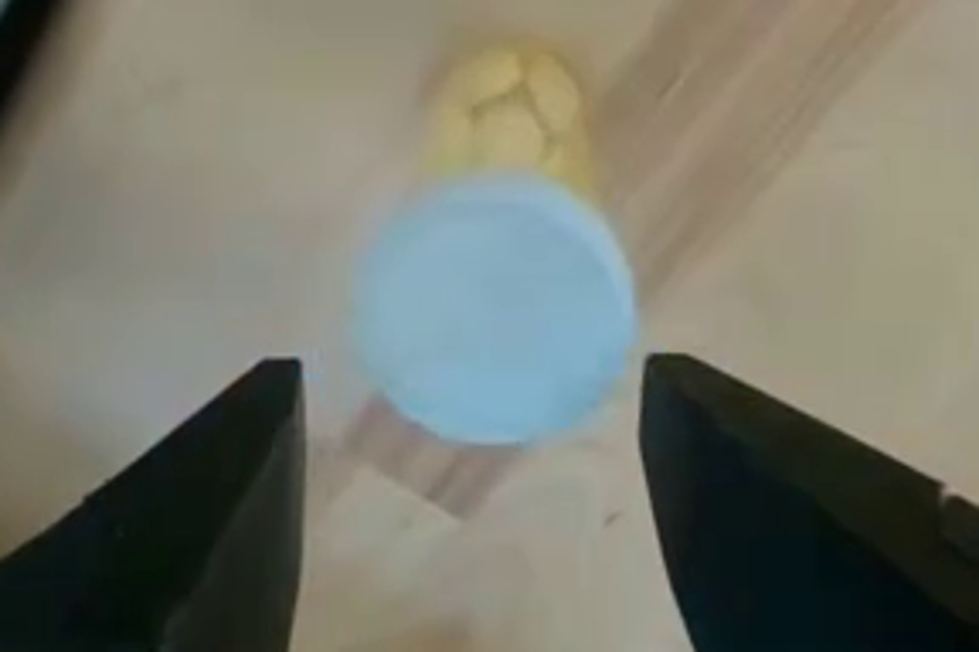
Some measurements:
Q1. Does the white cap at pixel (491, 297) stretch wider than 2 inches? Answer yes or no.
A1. No.

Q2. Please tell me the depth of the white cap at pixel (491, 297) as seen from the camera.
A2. 9.6 centimeters.

